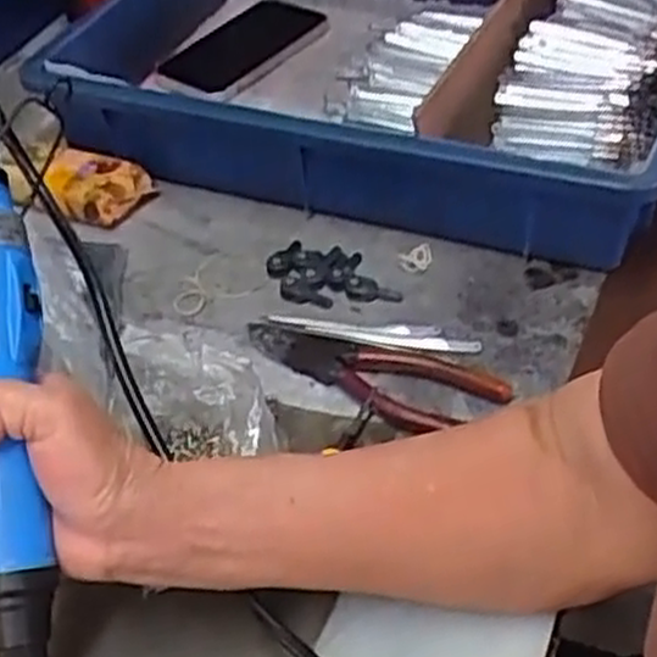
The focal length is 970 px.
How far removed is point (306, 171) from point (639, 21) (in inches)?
9.52

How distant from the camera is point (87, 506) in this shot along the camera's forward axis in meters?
0.372

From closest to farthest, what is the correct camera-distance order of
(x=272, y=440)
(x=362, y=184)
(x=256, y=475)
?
(x=256, y=475) < (x=272, y=440) < (x=362, y=184)

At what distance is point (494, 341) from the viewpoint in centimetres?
54.1

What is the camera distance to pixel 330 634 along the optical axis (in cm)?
40.8

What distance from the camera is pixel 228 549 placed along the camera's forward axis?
38.8cm

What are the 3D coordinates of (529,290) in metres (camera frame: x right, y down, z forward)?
(0.118, -0.022, 0.575)

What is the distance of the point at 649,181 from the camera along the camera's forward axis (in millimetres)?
512

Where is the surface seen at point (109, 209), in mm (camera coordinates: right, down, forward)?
(-142, -77, 630)

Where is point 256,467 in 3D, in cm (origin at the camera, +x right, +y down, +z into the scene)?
(-3.0, 5.8, 39.8)

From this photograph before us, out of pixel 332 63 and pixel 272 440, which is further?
pixel 332 63

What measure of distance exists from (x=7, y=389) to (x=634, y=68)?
1.468 feet

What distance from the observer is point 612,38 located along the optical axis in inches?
25.28

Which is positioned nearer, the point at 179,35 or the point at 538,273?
the point at 538,273

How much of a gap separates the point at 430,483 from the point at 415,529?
20 mm

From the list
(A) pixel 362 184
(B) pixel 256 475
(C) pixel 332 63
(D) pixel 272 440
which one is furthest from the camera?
(C) pixel 332 63

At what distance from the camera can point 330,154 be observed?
58.4 cm

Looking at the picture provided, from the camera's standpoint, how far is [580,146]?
630 millimetres

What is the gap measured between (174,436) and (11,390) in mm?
134

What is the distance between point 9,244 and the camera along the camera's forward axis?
39.9cm

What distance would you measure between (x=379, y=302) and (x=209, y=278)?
109 mm

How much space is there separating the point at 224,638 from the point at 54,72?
1.297 ft

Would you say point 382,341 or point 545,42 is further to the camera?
point 545,42
